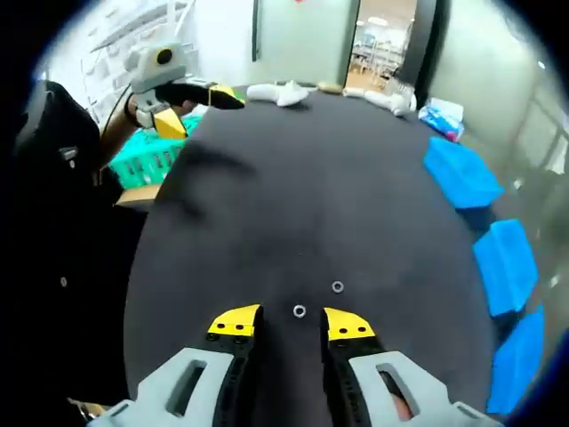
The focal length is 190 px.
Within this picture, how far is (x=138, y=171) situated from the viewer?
1.06m

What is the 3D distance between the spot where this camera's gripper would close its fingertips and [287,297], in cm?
2.0

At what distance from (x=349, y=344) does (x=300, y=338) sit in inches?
2.54

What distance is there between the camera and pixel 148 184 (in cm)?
117.2

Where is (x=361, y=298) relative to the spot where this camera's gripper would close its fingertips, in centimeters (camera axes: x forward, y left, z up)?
(1.2, -4.5, -1.0)

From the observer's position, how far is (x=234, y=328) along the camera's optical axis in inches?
3.06

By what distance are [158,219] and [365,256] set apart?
22.1cm

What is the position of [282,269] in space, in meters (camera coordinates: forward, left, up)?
(0.153, 0.009, -0.041)

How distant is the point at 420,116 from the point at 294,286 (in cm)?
59.1

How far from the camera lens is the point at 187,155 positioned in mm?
238

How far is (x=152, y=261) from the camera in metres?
0.14

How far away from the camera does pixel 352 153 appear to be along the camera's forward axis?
25.3 cm

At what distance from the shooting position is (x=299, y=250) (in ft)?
0.54

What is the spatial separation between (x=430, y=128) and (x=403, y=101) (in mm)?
120

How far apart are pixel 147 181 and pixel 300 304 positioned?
1590 millimetres

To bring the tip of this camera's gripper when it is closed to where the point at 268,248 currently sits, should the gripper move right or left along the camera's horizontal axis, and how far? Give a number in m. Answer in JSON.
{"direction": "left", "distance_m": 0.033}

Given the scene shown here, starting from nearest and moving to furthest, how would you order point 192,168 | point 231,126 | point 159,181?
1. point 192,168
2. point 231,126
3. point 159,181

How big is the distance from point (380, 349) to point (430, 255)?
0.15m

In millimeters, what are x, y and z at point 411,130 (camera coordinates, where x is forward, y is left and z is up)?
(344, -277, 210)

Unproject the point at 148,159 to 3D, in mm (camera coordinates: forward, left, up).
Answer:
(1016, 1054, 434)

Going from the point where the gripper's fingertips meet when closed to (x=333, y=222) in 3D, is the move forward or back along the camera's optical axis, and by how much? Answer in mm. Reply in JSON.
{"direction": "forward", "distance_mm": 54}

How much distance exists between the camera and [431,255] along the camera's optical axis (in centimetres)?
16.4

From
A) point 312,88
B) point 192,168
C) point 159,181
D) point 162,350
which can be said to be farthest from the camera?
point 159,181

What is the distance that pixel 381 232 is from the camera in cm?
17.8

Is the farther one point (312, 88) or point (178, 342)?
point (312, 88)

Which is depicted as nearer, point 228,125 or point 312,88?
point 228,125
